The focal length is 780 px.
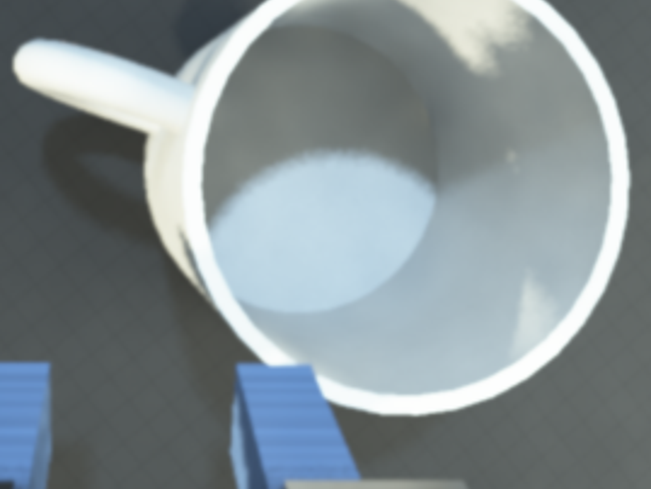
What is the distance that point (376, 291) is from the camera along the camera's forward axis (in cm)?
22.9

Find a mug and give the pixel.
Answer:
(381, 175)

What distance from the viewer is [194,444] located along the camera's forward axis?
0.737 feet

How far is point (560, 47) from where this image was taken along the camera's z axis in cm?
16.0

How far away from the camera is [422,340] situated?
18.9 cm

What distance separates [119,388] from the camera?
0.709ft

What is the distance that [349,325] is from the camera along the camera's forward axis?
0.21 m

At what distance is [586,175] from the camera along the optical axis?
172mm
